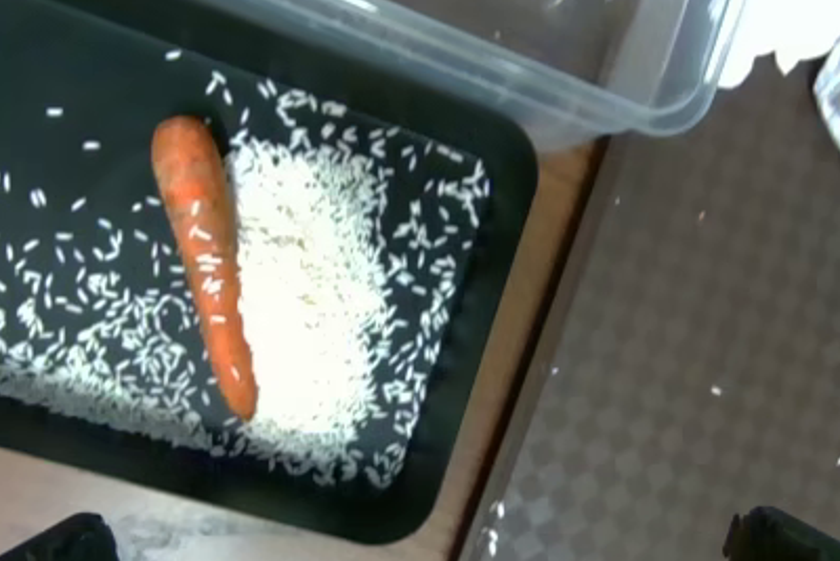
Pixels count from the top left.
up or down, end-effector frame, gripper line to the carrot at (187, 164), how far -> 0.2 cm up
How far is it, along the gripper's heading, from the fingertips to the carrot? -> 20.0 cm
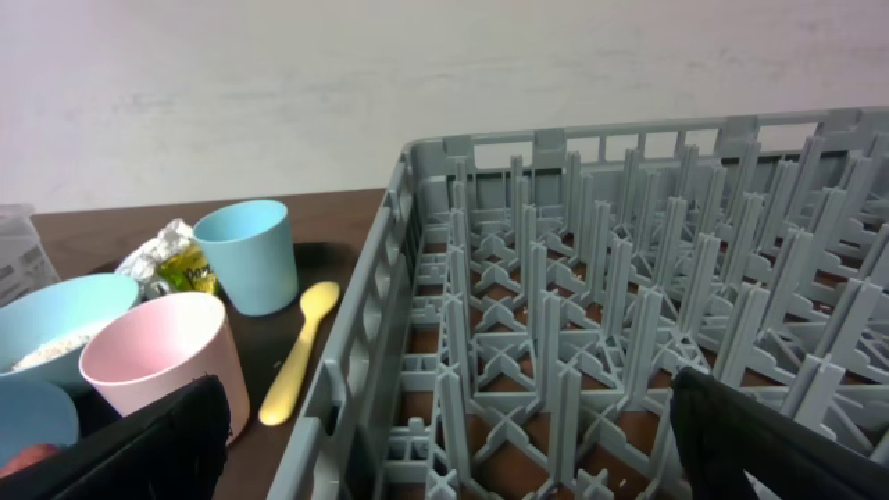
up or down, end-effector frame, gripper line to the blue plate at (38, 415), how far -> 14.1 cm down
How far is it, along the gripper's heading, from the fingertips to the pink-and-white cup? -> 16.6 cm
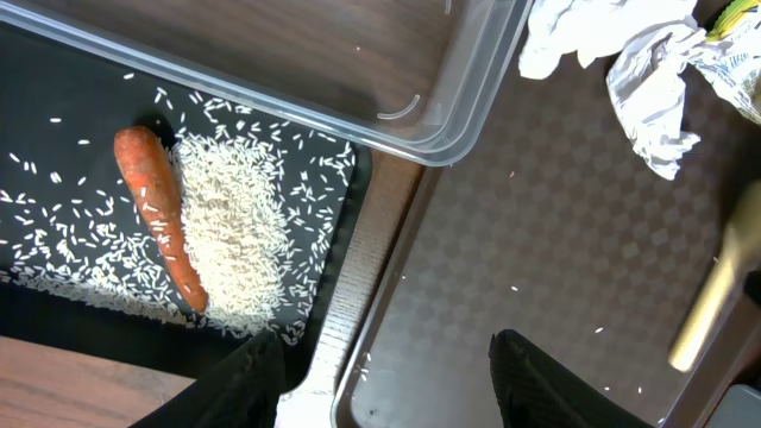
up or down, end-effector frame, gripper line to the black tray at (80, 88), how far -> 3.8 cm up
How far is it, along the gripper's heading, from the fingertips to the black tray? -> 18.0 cm
